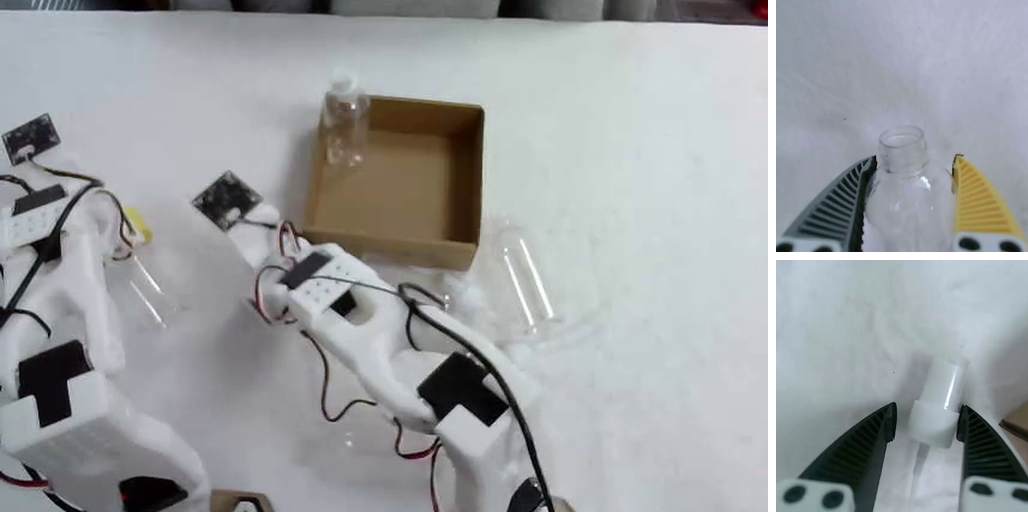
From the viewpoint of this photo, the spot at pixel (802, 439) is 14.3 centimetres away.
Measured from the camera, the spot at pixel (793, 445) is 14.3 centimetres away.
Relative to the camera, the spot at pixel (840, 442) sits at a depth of 10.3 centimetres.
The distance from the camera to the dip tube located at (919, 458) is 14.0 centimetres.
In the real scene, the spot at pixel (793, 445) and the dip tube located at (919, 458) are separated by 7.4 centimetres, point to point.
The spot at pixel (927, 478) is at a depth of 13.9 centimetres.
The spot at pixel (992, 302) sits 12.8 centimetres from the camera.
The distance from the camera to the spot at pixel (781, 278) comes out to 13.6 centimetres.
